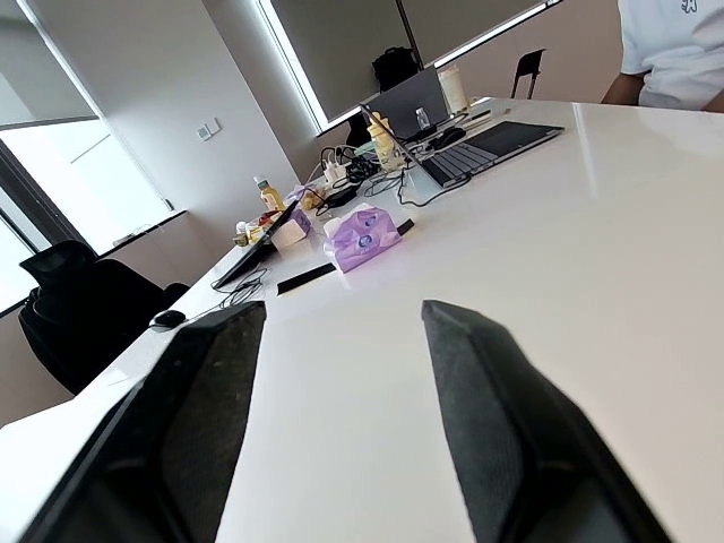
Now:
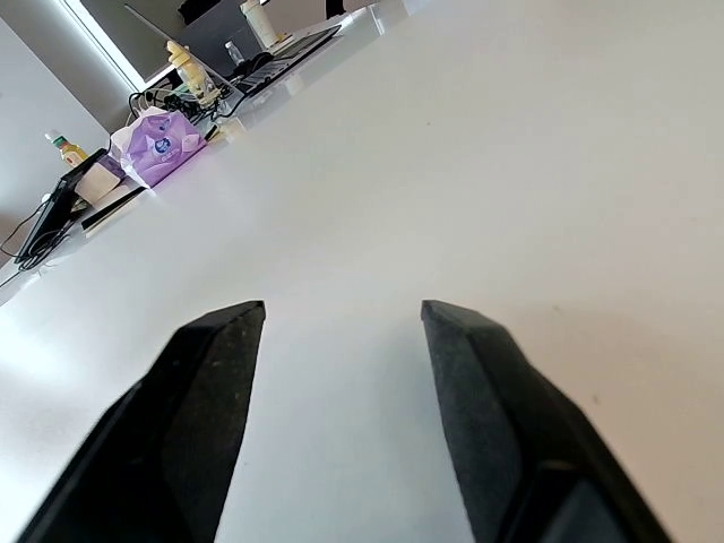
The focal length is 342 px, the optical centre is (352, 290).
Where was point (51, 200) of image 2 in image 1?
[250, 242]
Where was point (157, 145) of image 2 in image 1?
[361, 240]
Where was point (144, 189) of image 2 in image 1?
[334, 269]
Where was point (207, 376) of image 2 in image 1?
on the gripper
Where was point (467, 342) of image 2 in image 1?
on the gripper
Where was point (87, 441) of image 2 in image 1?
on the gripper
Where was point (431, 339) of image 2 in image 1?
on the gripper
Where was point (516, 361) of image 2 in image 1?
on the gripper
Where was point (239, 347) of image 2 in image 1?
on the gripper
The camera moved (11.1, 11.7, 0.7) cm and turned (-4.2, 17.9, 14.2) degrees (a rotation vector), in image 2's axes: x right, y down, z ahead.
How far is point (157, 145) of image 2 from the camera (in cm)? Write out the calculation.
In image 1: (361, 240)
Lens distortion: small
Corrected for the turn = (361, 240) rotated by (4.2, -17.9, -14.2) degrees = (235, 224)
Parallax in y = 224 - 145 = 79 px
Pixels from centre = 224 - 290 = -66 px
Depth = (focal length · move down - pixels from centre · move ahead) / parallax = (342 · 11.7 - (-66) · 0.7) / 79 = (4001.4 - (-46.2)) / 79 = 4047.6 / 79 = 51.2 cm
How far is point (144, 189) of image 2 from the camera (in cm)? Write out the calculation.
In image 1: (334, 269)
Lens distortion: small
Corrected for the turn = (334, 269) rotated by (4.2, -17.9, -14.2) degrees = (213, 261)
Parallax in y = 261 - 189 = 72 px
Pixels from centre = 261 - 290 = -29 px
Depth = (focal length · move down - pixels from centre · move ahead) / parallax = (342 · 11.7 - (-29) · 0.7) / 72 = (4001.4 - (-20.3)) / 72 = 4021.7 / 72 = 55.9 cm
